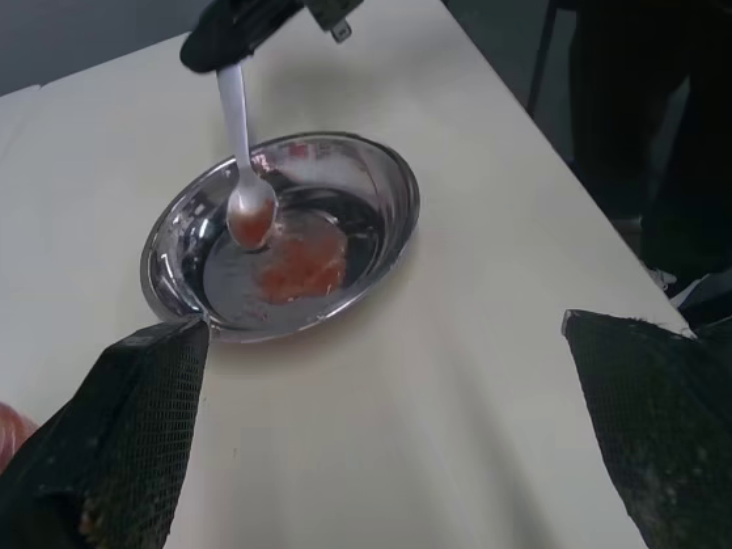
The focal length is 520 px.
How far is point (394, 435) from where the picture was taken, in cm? About 18.8 centimetres
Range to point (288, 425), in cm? About 20.0 centimetres
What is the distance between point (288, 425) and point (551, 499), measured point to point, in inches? About 3.8 inches
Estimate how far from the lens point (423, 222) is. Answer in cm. About 25.7 centimetres
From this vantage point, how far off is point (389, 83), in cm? About 35.7 centimetres
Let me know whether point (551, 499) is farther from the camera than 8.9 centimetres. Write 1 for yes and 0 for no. 1
